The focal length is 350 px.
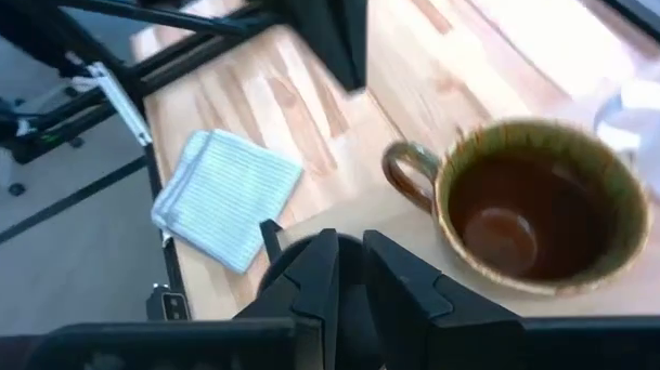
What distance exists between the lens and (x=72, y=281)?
1.568m

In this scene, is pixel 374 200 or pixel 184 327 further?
pixel 374 200

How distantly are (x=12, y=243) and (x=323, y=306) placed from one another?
2.317 m

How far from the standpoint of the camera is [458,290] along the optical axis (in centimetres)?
7.0

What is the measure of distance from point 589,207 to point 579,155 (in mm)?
33

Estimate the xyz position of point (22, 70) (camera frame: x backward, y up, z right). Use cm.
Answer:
(-197.1, 65.2, -175.6)

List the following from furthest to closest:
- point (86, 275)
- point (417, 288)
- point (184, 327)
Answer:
point (86, 275)
point (417, 288)
point (184, 327)

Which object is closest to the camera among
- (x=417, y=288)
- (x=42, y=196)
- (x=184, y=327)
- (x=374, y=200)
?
(x=184, y=327)

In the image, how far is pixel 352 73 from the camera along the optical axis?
0.166 m

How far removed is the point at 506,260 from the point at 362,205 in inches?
5.01

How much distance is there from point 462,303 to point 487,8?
24.90 inches

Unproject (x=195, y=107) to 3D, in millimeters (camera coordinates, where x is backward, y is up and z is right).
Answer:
(-642, 142, -246)

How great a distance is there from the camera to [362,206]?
1.069 ft

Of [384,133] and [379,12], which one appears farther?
[379,12]

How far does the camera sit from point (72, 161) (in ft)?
6.067

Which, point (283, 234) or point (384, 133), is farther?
point (384, 133)

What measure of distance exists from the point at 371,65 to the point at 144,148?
0.429 metres

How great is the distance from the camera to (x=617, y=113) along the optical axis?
0.248 meters

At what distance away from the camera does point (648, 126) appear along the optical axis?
9.78 inches

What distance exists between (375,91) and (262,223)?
33.2 cm

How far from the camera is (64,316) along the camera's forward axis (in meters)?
1.514

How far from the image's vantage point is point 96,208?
168.8 cm

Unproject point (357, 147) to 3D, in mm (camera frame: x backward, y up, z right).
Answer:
(-527, 56, 40)
